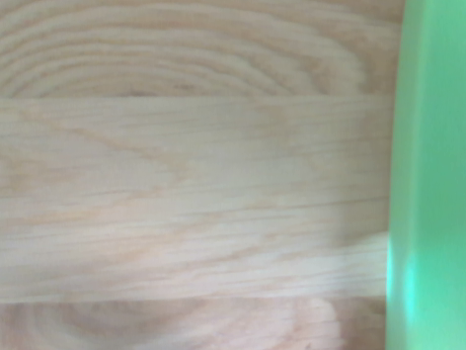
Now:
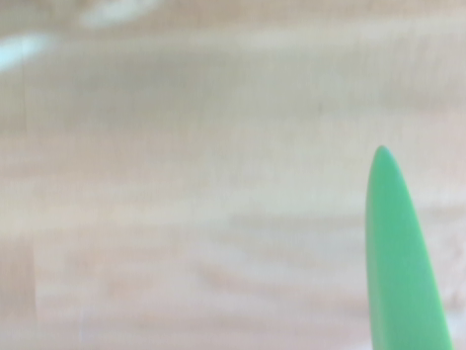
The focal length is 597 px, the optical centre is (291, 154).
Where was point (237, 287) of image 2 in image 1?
out of view
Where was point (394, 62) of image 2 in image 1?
out of view
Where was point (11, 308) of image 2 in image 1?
out of view
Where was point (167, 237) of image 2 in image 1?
out of view
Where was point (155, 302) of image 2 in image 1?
out of view
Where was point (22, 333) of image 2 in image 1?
out of view
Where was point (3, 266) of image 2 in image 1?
out of view
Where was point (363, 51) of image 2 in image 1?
out of view
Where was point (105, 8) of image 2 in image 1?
out of view
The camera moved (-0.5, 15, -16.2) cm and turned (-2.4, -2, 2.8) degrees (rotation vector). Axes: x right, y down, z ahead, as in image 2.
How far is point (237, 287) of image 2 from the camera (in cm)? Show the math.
Match in image 1: out of view, so can't triangulate
Depth by eye ≈ 31.0 cm
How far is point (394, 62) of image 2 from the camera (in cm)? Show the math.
Match in image 1: out of view, so can't triangulate
Depth by eye ≈ 30.9 cm
